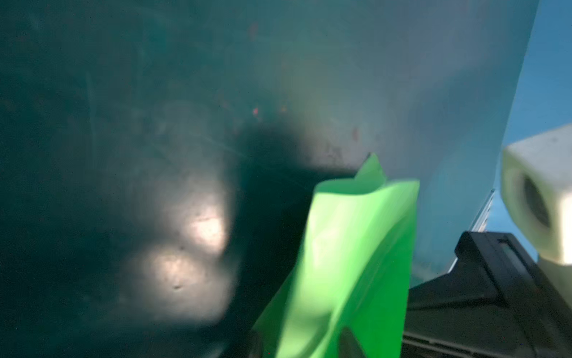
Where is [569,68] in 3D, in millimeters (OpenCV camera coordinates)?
(430, -156, 351)

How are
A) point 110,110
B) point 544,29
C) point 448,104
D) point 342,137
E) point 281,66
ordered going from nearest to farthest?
point 110,110 < point 281,66 < point 342,137 < point 448,104 < point 544,29

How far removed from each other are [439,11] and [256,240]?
15.0 centimetres

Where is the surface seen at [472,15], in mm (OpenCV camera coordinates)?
(131, -106, 167)

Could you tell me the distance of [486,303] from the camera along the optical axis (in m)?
0.117

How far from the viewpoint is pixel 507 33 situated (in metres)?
0.253

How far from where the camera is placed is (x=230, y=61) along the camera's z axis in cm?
6.3

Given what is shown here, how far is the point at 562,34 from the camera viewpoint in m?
0.342

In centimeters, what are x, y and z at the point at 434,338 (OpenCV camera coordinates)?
(7.3, 7.3, 11.1)

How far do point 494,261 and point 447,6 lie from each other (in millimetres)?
139

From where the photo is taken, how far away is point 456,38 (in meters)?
0.158

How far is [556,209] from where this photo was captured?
6.6 cm

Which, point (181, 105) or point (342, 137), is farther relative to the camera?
point (342, 137)

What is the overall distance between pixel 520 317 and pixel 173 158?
16.3 centimetres

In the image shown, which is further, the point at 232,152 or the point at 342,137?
the point at 342,137

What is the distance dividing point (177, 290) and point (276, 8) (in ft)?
0.249

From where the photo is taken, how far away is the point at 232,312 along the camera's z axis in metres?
0.082

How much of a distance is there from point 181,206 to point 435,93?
168 mm

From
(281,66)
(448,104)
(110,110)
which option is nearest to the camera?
(110,110)

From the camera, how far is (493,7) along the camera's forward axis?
19.5 cm

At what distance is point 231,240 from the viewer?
75mm

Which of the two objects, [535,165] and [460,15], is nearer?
[535,165]

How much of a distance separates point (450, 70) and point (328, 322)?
0.174 m
